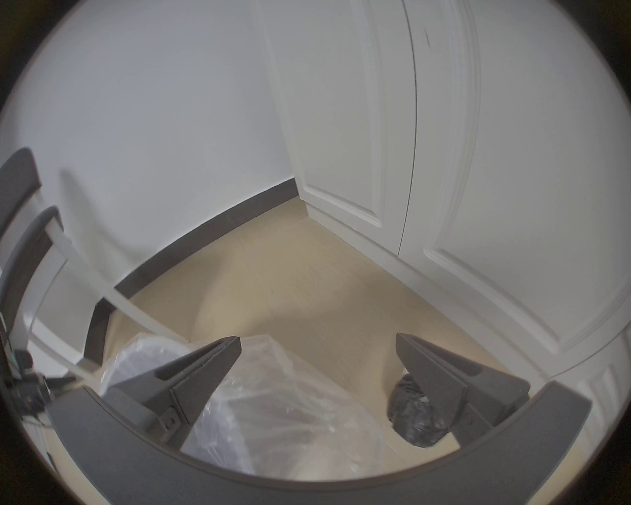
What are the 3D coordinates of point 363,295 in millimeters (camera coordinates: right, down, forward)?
(113, 100, 383)

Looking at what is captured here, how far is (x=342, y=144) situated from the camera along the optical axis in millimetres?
285

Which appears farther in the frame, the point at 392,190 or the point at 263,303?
the point at 263,303

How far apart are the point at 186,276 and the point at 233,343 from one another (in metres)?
0.636

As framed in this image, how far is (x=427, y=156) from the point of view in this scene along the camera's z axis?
6.83 inches

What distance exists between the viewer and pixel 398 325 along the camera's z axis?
0.317 m

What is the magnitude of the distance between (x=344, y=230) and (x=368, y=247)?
0.091m

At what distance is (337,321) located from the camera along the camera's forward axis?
1.158ft

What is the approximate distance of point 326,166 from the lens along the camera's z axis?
14.42 inches

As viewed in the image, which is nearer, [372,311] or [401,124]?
[401,124]

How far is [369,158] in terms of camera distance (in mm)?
254

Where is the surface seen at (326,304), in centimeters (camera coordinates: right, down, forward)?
(2.7, 12.0, 38.5)

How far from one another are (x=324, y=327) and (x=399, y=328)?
159 mm

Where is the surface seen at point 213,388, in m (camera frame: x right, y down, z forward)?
(-0.047, 0.063, 0.058)

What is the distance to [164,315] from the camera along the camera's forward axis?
42.6cm

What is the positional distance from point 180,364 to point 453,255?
315mm

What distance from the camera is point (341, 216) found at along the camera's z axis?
42.5cm

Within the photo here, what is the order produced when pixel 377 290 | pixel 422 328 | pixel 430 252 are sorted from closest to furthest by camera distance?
pixel 430 252 < pixel 422 328 < pixel 377 290

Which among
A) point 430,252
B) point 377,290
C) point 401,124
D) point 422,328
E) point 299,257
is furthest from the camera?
point 299,257

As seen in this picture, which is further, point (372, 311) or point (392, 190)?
point (372, 311)

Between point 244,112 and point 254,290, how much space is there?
61.7cm

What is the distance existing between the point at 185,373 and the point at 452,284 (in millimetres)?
332

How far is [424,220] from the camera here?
0.758 feet
